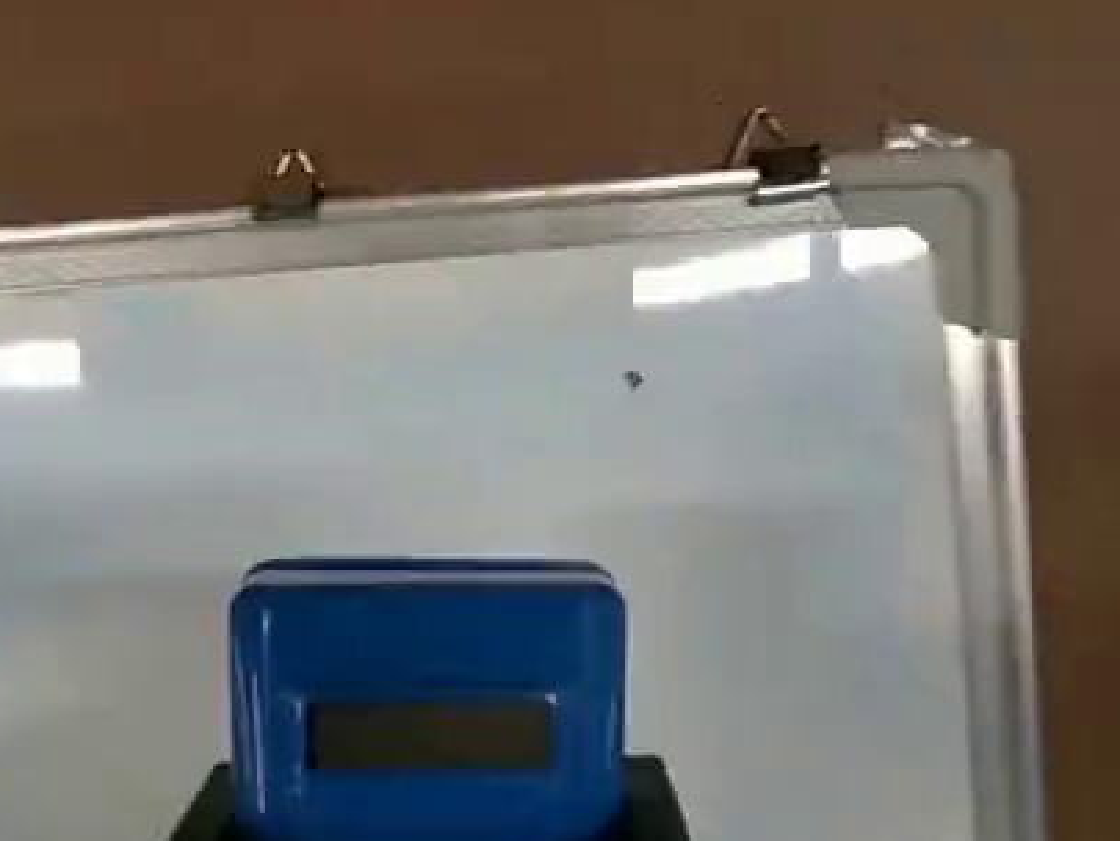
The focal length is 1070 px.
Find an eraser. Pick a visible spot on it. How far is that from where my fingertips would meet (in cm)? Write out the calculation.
Where the fingertips would meet: at (445, 795), depth ≈ 15.6 cm
Eraser: at (424, 781), depth ≈ 12.7 cm
Forward = object depth − fingertip depth = 12.7 − 15.6 = -2.9 cm
Right of the fingertips ≈ -0.1 cm
Down from the fingertips ≈ -1.2 cm
Straight-line distance = √(forward² + right² + down²) = √((-2.9)² + (-0.1)² + (-1.2)²) = 3.1 cm
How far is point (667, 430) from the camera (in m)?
0.258
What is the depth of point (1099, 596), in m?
0.272
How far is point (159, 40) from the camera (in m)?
0.264
